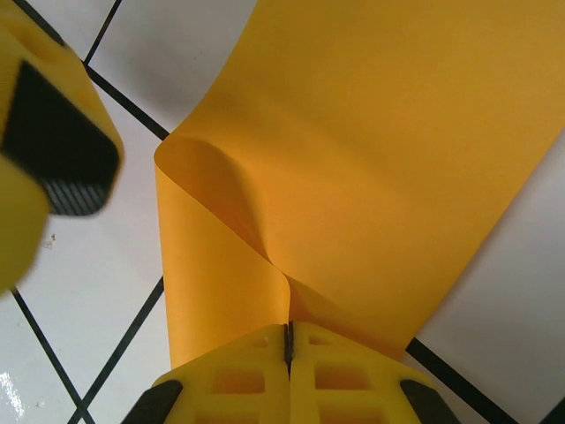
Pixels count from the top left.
what depth is the paper @ <371, 159> at
No need to be exact.
=> Approx. 9 cm
what depth is the surface at <459, 113> at
No need to be exact.
=> Approx. 8 cm
what depth is the surface at <101, 254> at
No need to be exact.
=> Approx. 13 cm
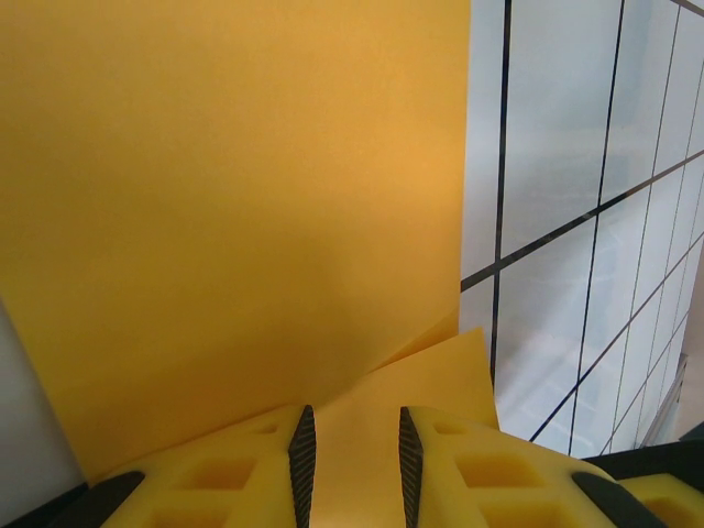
what depth is the white table @ <572, 165> at
No need to be exact.
=> Approx. 18 cm
what depth is the surface at <296, 168> at
No need to be exact.
=> Approx. 8 cm
what depth is the surface at <457, 178> at
No need to be exact.
=> Approx. 12 cm
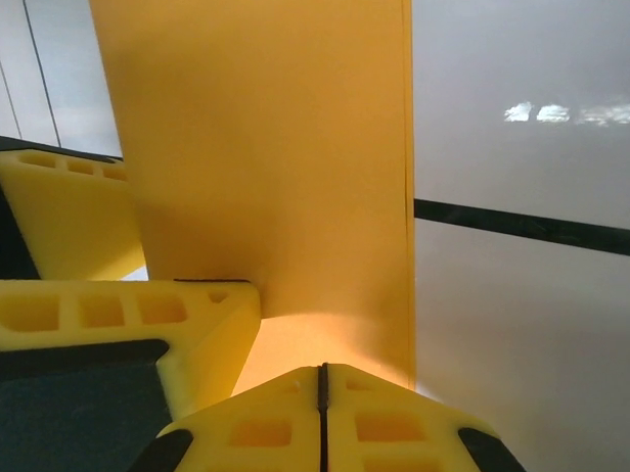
what depth is the surface at <296, 75> at
No need to be exact.
=> Approx. 9 cm
what depth is the paper @ <275, 153> at
No need to be exact.
=> Approx. 10 cm
what depth is the surface at <338, 172> at
No need to be exact.
=> Approx. 9 cm
